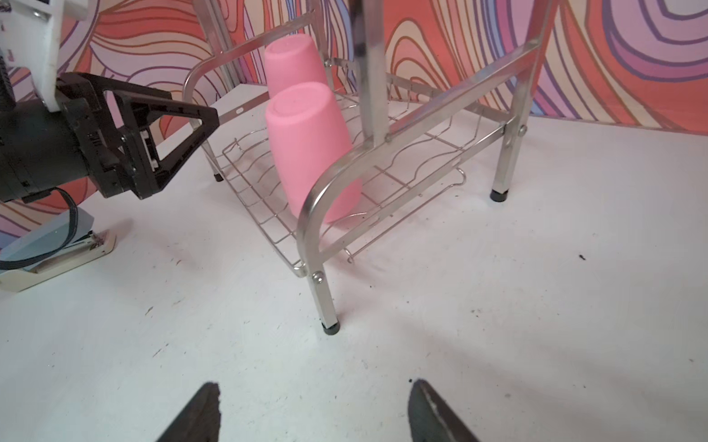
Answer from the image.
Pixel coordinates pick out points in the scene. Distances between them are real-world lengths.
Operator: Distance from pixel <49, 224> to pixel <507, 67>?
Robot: 53.8 cm.
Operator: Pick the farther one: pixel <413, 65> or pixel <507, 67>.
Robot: Pixel <413, 65>.
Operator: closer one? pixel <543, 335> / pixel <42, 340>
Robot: Pixel <543, 335>.
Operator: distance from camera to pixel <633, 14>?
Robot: 38.3 cm.
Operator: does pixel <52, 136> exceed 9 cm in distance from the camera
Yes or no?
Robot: Yes.
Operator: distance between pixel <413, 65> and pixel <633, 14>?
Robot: 25.3 cm.
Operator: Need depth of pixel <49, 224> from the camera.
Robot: 34.7 cm.
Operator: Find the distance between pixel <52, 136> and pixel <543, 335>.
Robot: 38.6 cm.
